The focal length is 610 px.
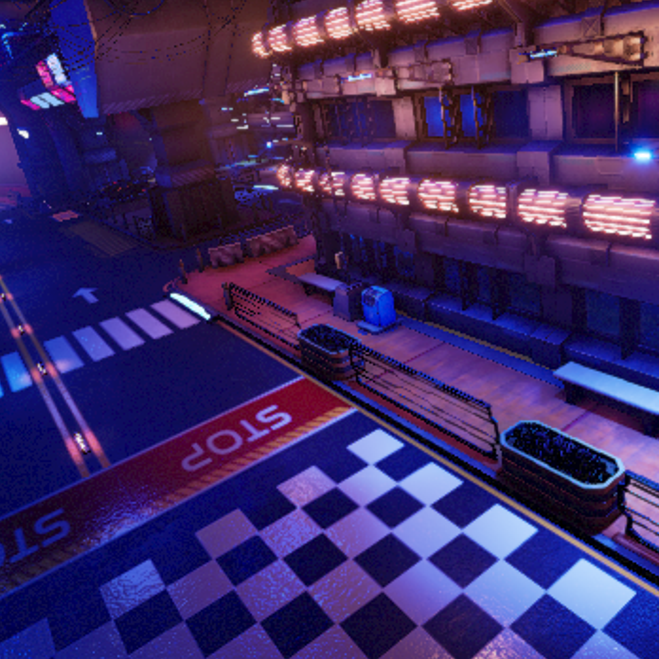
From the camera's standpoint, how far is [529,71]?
12.3 metres

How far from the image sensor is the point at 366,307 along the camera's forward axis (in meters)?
19.1

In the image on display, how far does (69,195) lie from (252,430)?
1992 inches

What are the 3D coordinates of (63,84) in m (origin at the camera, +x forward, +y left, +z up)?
(36.90, 16.34, 15.32)

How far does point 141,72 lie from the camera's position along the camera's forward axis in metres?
30.4

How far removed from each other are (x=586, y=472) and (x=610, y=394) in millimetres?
2637

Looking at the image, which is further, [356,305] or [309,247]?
[309,247]

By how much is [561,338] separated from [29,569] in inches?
490

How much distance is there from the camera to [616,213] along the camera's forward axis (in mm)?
11107

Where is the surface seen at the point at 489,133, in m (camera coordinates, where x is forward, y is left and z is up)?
(14.67, -4.07, 5.01)

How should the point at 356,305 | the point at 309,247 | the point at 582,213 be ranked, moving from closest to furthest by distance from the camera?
the point at 582,213, the point at 356,305, the point at 309,247

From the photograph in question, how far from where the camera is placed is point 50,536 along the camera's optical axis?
13.3 m

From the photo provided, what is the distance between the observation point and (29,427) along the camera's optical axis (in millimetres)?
17810

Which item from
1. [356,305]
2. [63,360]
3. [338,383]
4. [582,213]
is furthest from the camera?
[63,360]

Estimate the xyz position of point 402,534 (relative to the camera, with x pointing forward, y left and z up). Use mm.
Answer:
(11378, -1360, -3632)

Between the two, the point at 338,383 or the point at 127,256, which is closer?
the point at 338,383

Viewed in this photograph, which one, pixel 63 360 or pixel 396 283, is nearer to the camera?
pixel 396 283

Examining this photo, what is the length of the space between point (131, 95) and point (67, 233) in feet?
49.9

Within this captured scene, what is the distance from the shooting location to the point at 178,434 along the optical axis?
628 inches

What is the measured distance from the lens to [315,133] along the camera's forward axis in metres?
21.1

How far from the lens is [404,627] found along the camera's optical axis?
9676 millimetres

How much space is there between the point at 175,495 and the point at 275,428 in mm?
2810

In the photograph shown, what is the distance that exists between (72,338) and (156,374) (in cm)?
617
